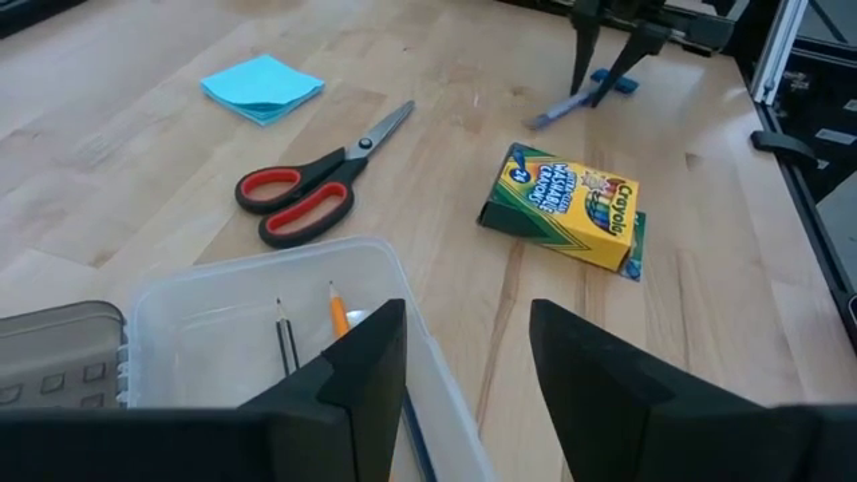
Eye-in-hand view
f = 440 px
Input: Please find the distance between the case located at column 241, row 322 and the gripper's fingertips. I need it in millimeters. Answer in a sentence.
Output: The case located at column 241, row 322 sits 177 millimetres from the gripper's fingertips.
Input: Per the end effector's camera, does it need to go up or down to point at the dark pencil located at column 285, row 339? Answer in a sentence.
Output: Going by the hand-eye camera, the hand must shift toward the dark pencil located at column 285, row 339 down.
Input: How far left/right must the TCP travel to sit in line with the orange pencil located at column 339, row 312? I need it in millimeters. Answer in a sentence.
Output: In the left-right direction, the orange pencil located at column 339, row 312 is displaced from the claw by 62 millimetres to the left.
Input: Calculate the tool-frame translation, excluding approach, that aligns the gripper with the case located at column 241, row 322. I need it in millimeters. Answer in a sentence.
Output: The alignment correction needed for the case located at column 241, row 322 in the gripper frame is 117 millimetres to the left and 67 millimetres down.
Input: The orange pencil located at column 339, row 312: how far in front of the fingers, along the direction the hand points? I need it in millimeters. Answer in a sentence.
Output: The forward offset of the orange pencil located at column 339, row 312 from the gripper's fingertips along the tool axis is 118 millimetres.
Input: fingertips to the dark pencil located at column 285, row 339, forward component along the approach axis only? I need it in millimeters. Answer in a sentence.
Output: The dark pencil located at column 285, row 339 lies ahead of the gripper tips, along the gripper axis, by 107 millimetres.
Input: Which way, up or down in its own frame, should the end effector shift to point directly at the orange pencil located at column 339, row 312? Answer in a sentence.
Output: In the gripper frame, the vertical direction toward the orange pencil located at column 339, row 312 is down.
